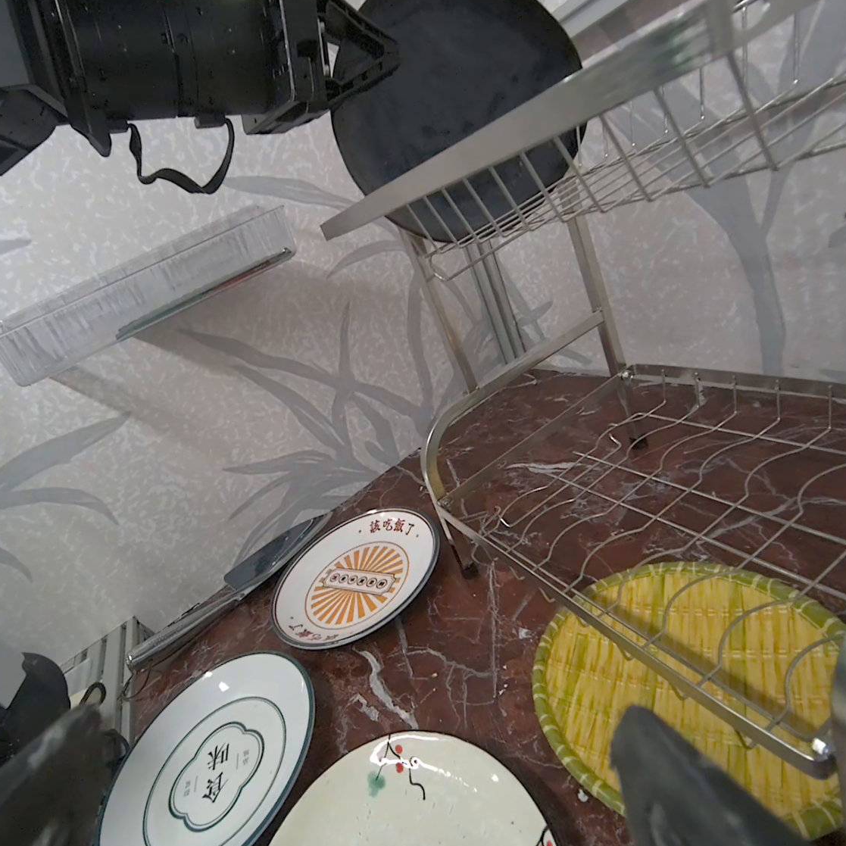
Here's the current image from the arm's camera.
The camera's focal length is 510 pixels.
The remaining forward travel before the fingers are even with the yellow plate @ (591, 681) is 6.8 inches.
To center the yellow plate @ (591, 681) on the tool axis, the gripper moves 6.4 inches to the right and 8.0 inches down.
